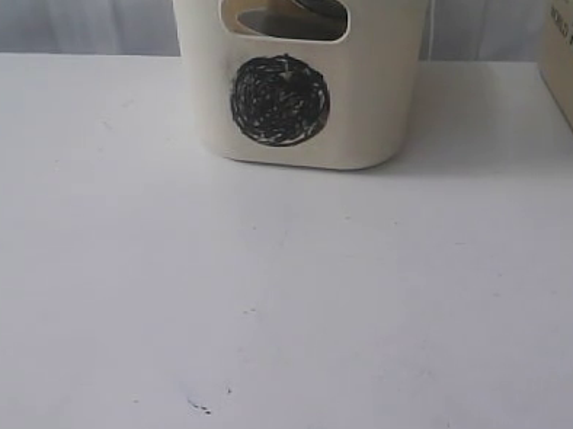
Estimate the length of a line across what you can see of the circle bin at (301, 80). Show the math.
True size ≈ 14.9 cm
Edge pixels: (189, 82), (413, 82)
Size in pixels = 413 − 189 = 224 px
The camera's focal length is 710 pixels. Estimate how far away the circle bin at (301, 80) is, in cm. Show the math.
Distance = focal length × true size ÷ size in pixels = 710 × 14.9 ÷ 224 = 47.2 cm
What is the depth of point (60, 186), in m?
0.49
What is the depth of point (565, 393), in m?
0.34
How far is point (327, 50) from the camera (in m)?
0.44
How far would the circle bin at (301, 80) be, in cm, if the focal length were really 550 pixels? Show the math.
Distance = focal length × true size ÷ size in pixels = 550 × 14.9 ÷ 224 = 36.6 cm
